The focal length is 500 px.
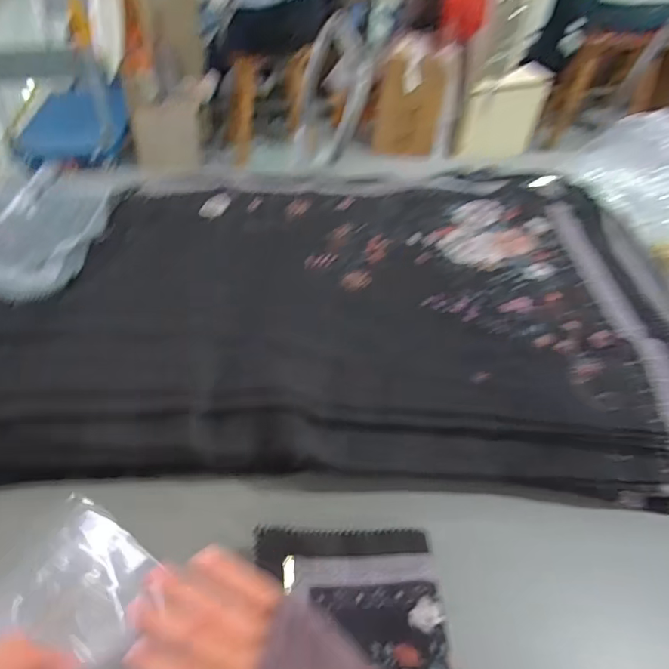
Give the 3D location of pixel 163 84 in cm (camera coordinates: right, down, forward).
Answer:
(-80.9, -113.2, 235.9)

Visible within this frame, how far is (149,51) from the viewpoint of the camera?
2265 millimetres

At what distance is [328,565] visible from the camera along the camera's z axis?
0.500m

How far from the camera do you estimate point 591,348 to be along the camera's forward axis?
2.169ft

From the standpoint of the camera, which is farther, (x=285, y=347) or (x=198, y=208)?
(x=198, y=208)

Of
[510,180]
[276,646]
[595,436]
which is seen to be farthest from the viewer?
[510,180]

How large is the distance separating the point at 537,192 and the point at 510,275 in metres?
0.216

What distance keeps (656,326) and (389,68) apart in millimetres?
2066

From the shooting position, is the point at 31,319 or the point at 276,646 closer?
the point at 276,646

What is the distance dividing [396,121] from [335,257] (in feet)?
6.540

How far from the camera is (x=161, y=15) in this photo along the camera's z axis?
2.268 metres

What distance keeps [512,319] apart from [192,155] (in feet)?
7.340

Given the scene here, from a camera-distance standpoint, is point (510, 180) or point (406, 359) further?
point (510, 180)

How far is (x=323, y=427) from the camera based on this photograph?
1.836 ft

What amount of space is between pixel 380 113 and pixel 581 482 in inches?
90.60

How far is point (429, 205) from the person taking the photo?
34.94 inches

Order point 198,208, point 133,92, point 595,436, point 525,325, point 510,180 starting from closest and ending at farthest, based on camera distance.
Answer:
point 595,436 < point 525,325 < point 198,208 < point 510,180 < point 133,92

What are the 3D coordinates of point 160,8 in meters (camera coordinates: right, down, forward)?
(-0.779, -1.391, 2.260)

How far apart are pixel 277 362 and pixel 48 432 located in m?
0.282

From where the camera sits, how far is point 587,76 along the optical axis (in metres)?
2.533

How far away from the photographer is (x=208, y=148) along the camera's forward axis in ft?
8.810

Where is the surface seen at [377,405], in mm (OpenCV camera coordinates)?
(43, 87, 595)

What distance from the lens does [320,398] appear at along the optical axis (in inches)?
22.29
